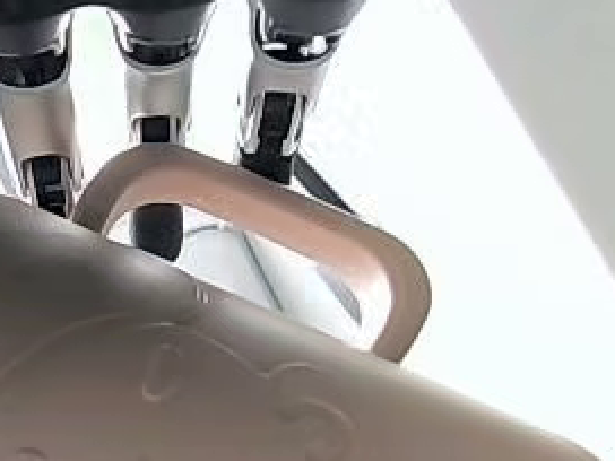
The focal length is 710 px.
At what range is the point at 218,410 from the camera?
0.092 metres

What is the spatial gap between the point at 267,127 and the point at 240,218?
0.034m

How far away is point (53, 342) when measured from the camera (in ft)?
0.285

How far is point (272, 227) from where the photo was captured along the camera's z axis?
0.136 m

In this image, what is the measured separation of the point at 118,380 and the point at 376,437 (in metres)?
0.036

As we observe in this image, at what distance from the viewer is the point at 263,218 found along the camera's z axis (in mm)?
135

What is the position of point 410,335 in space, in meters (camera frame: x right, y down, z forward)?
(0.017, 0.018, 0.127)

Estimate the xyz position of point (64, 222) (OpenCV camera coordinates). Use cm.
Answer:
(-3.6, -0.2, 10.2)

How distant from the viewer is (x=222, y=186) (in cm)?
13.1

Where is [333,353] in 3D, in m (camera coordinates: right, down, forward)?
(0.004, 0.018, 0.106)

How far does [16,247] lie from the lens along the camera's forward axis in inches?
3.65

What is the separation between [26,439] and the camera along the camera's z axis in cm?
8.0

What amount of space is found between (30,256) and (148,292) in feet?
0.057

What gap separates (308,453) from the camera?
9.4 centimetres

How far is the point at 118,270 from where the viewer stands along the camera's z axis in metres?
0.098

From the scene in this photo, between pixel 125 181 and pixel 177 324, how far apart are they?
38mm
